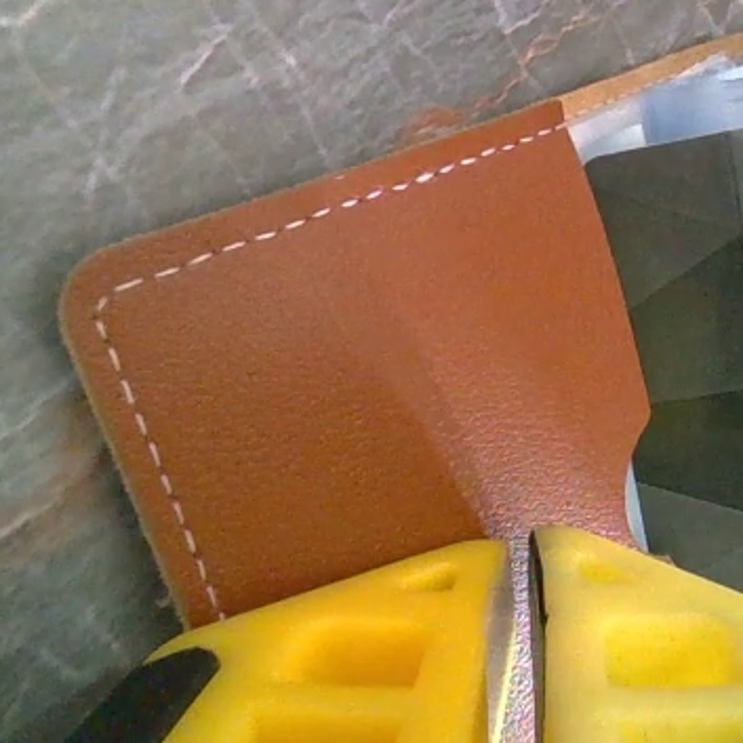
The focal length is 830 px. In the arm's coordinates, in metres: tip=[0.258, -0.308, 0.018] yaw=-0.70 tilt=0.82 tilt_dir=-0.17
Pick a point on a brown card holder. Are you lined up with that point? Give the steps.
Brown card holder: at (363, 369)
Where the gripper would land if lowered vertically: (505, 573)
Offset right in the image ≈ -0.018 m
Offset up in the image ≈ 0.026 m
Image right, in the arm's axes = (cos(yaw), sin(yaw)) = (cos(-0.70), sin(-0.70)) = (0.765, -0.644)
Image up, in the arm's axes = (-sin(yaw), cos(yaw)) = (0.644, 0.765)
Move = offset right * image right + offset up * image up = -0.018 * (0.765, -0.644) + 0.026 * (0.644, 0.765) = (0.003, 0.031) m
New position = tip + move = (0.258, -0.308) + (0.003, 0.031) = (0.261, -0.277) m
Distance to move = sqrt(0.003^2 + 0.031^2) = 0.031 m
Lined up (within 0.02 m)? 0.031 >= 0.02, so no
